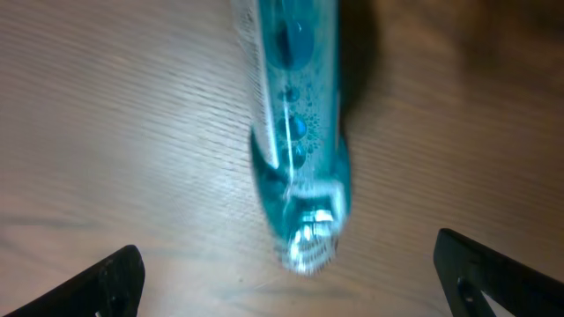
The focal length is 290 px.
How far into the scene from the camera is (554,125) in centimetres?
14.9

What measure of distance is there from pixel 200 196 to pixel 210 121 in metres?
0.058

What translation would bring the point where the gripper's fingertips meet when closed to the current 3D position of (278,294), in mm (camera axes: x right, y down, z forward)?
(0, 81, 147)

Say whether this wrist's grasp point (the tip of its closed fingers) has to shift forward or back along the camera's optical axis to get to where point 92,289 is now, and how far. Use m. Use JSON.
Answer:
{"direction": "back", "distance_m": 0.024}

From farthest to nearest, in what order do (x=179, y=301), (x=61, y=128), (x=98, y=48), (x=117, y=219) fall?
(x=179, y=301) → (x=117, y=219) → (x=61, y=128) → (x=98, y=48)

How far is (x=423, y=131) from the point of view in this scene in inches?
6.21

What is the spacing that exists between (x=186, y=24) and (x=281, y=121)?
0.230 feet

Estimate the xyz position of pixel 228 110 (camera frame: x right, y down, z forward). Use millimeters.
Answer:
(-29, -27, 162)

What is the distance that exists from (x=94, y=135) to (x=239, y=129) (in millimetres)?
93

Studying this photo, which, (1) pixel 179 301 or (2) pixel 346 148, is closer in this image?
(2) pixel 346 148

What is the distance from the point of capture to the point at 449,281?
8.5cm

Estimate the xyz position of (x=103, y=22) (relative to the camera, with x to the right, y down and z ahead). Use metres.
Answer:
(-0.089, -0.068, 0.143)

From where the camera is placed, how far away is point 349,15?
133mm

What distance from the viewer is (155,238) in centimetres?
22.1

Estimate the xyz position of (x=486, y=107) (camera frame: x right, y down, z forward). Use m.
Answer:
(0.108, -0.026, 0.148)

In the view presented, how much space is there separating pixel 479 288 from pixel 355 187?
0.107 meters

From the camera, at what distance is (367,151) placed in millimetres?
167

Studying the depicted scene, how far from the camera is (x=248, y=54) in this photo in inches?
5.72

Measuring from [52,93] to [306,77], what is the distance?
15.3cm

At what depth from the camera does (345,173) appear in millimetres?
167

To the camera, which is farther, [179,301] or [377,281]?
[179,301]

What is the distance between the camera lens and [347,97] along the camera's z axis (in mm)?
152

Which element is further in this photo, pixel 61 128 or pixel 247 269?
pixel 247 269

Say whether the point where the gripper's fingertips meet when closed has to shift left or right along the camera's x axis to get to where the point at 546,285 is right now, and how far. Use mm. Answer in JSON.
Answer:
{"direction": "right", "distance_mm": 55}

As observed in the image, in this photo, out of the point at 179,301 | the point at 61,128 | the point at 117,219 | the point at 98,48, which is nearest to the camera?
the point at 98,48

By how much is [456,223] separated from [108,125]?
230 mm

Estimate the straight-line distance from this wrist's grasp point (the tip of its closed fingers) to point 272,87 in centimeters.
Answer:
6.8
